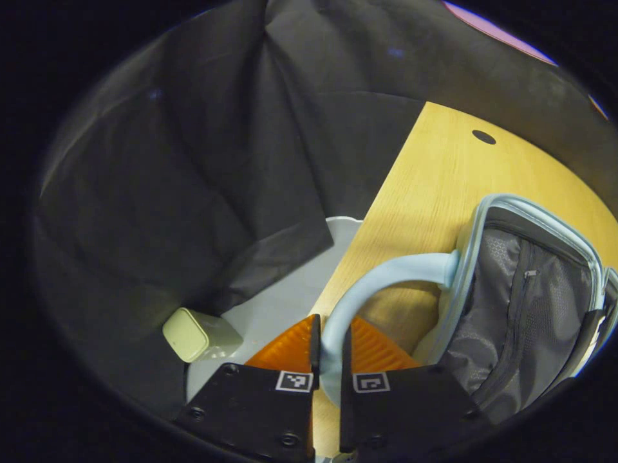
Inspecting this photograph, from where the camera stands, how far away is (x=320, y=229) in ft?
3.025

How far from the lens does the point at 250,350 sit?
732 millimetres

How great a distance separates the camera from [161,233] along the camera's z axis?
1.349 ft

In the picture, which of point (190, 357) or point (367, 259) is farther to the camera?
point (190, 357)

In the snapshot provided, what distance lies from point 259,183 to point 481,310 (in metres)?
0.633

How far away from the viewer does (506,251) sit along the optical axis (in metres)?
0.122

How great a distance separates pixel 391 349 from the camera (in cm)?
8.5

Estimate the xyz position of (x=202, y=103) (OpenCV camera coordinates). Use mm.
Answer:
(-242, -311, 316)

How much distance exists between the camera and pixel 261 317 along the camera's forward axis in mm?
815

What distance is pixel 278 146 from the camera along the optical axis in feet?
1.887

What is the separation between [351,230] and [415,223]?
0.811 metres

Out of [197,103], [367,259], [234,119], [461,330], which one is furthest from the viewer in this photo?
[234,119]

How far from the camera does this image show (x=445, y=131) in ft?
0.938

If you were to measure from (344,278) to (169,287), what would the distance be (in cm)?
58.3

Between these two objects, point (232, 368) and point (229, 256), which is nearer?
point (232, 368)

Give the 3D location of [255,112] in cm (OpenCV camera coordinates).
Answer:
(-15.0, -35.3, 44.5)

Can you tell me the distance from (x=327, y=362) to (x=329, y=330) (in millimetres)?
24

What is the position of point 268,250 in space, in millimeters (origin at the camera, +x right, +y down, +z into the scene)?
(-165, 87, 825)

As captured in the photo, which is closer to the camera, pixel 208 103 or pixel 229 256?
pixel 208 103

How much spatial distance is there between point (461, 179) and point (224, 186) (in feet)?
1.775

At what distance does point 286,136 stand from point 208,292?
66.5 cm

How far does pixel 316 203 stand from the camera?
863mm

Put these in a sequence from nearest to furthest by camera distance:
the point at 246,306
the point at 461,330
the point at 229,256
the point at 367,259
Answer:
the point at 461,330, the point at 367,259, the point at 229,256, the point at 246,306
